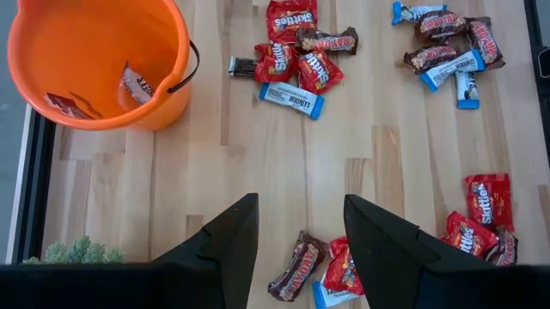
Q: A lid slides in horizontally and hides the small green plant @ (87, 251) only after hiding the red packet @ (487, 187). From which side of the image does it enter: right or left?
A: right
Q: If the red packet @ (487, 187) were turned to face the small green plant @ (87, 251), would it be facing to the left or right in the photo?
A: left
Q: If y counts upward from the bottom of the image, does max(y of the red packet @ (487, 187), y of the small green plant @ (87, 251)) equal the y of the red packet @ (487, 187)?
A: yes
